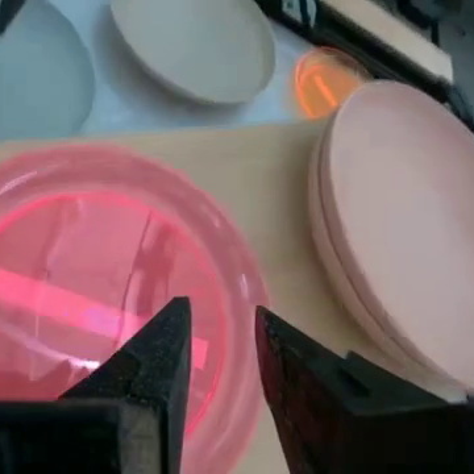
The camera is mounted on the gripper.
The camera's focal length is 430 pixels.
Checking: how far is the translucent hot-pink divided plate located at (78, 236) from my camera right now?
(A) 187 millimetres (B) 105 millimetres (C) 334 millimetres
(A) 187 millimetres

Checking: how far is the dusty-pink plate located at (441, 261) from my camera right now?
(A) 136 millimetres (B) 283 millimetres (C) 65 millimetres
(B) 283 millimetres

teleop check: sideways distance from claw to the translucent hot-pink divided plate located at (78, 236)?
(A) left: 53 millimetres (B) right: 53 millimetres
(A) left: 53 millimetres

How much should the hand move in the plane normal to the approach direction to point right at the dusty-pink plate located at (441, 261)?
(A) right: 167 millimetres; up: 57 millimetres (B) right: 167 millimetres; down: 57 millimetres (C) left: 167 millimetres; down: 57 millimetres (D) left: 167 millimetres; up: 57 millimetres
(B) right: 167 millimetres; down: 57 millimetres

